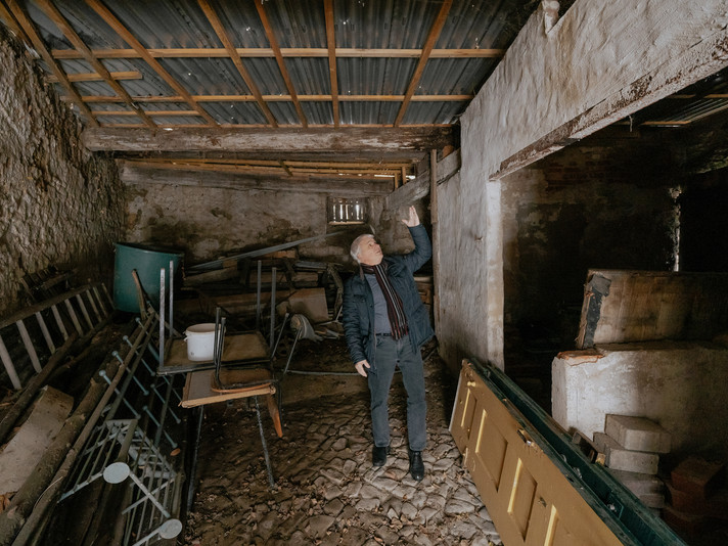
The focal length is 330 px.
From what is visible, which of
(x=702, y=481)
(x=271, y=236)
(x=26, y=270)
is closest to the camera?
(x=702, y=481)

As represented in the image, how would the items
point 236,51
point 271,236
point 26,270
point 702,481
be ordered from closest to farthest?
1. point 702,481
2. point 236,51
3. point 26,270
4. point 271,236

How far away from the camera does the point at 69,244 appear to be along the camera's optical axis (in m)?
4.11

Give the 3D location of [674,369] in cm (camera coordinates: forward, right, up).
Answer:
(228, 210, -65)

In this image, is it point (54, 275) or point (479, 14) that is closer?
point (479, 14)

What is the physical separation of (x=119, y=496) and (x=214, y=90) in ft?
11.3

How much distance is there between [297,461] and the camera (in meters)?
2.81

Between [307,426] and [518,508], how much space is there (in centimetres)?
202

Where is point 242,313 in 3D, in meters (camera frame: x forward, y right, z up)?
(5.35, -1.97, -0.66)

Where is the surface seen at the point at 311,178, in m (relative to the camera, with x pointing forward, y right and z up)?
(7.00, -1.12, 1.99)

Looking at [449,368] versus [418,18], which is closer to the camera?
[418,18]

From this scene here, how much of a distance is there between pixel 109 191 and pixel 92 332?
2915 mm

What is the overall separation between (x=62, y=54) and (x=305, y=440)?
13.2 feet

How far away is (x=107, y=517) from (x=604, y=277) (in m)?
3.57

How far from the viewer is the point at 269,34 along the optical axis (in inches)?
93.7

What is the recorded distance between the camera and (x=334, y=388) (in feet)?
13.4

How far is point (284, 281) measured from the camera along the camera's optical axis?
5958 millimetres

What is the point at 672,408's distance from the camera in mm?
2329

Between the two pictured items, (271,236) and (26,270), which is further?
(271,236)

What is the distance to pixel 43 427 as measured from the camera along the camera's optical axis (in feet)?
7.19

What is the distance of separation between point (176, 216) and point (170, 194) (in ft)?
1.41

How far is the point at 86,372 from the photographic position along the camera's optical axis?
10.0 feet

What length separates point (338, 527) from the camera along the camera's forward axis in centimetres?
224
